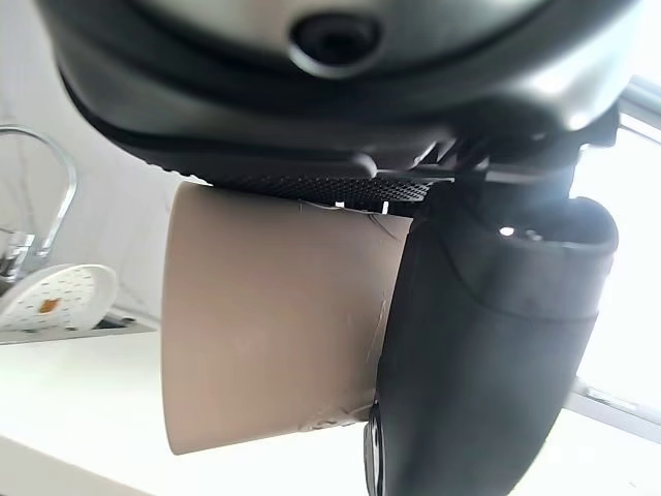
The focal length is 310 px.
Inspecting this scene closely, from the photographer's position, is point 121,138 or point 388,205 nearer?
point 121,138

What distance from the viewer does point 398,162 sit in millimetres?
66

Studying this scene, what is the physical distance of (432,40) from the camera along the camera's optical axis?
1.86 inches

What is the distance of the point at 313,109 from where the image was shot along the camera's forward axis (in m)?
0.054

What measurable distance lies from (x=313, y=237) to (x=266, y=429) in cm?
5.8

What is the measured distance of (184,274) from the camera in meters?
0.087

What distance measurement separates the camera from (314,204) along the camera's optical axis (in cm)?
10.2

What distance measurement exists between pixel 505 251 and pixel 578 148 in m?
0.024

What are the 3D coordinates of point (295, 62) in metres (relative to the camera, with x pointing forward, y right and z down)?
(0.051, -0.008, -0.032)

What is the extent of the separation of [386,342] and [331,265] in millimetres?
29

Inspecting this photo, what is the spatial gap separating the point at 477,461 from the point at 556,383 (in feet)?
0.088

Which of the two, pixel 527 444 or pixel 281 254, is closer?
pixel 527 444

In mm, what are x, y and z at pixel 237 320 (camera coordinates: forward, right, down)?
(91, -32, 18)

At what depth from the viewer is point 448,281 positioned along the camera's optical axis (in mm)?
68

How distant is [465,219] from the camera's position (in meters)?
0.064

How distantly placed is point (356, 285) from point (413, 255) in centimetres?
2.8

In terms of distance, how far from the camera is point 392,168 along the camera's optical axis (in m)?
0.068

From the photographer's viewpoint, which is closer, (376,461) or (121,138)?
(121,138)

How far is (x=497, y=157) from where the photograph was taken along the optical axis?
6.1 cm

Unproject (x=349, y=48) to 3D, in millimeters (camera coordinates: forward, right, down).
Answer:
(49, 1, -33)

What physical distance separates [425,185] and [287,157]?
0.119ft
